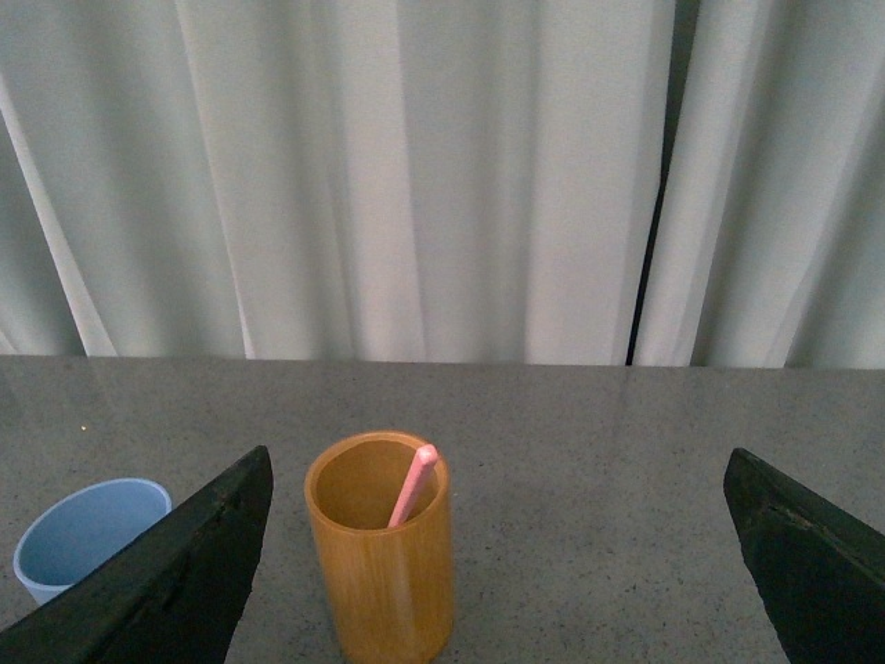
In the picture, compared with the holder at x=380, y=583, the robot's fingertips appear higher.
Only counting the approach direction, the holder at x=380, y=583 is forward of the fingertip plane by 11 cm.
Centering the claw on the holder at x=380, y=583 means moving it 4 cm to the left and 18 cm down.
